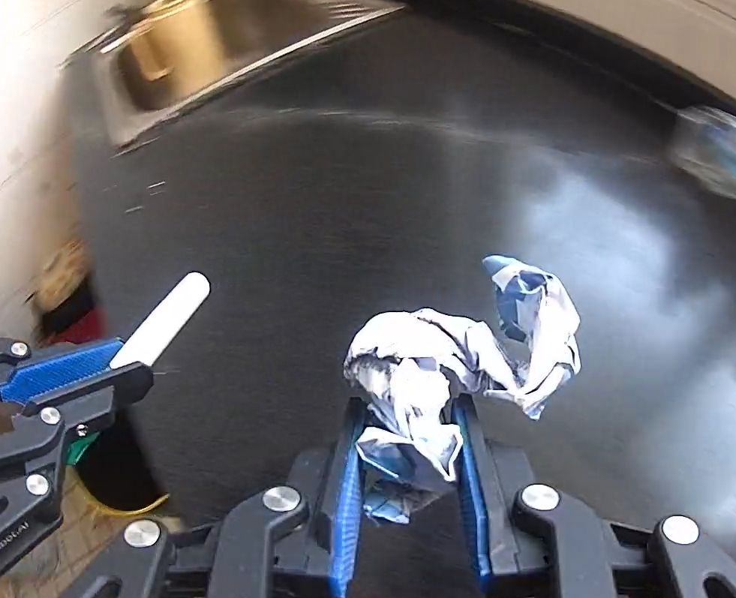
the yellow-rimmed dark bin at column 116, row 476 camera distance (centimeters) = 62
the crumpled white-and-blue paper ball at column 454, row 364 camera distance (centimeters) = 11
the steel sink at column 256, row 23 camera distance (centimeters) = 59
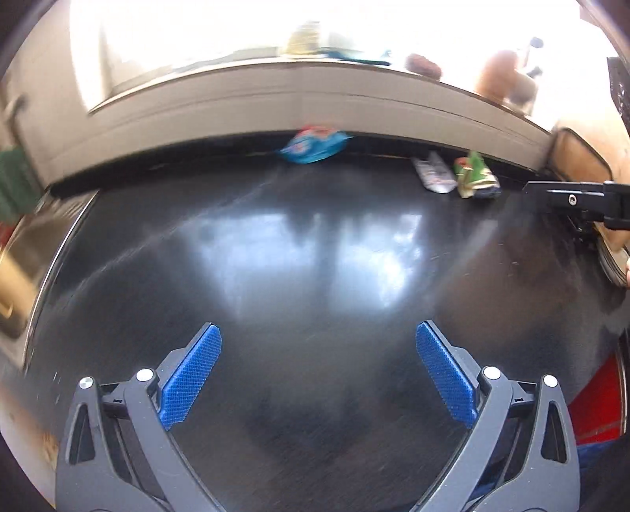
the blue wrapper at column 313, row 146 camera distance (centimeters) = 39
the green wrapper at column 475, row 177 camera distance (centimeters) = 35
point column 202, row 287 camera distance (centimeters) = 24
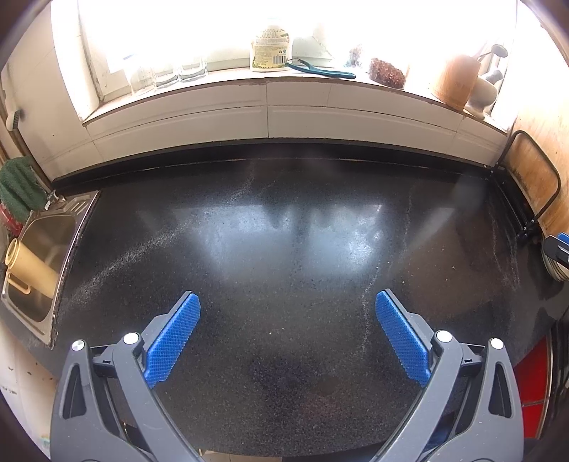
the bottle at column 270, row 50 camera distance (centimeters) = 29
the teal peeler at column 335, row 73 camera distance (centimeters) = 30
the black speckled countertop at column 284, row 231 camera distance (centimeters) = 34
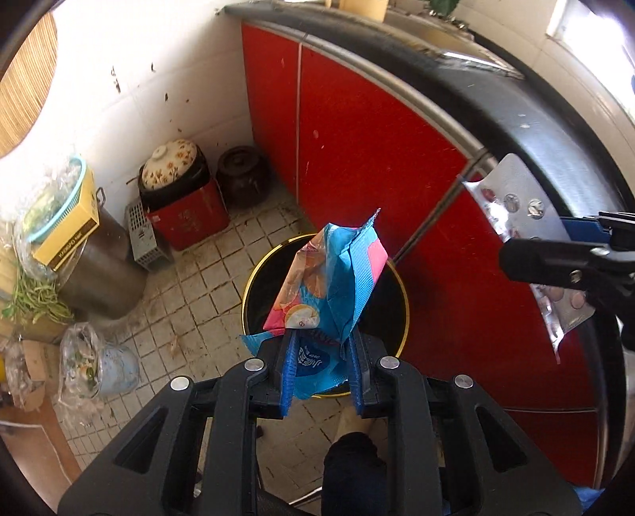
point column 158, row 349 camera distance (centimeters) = 72
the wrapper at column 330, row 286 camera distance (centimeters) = 10
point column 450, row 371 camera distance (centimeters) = 46
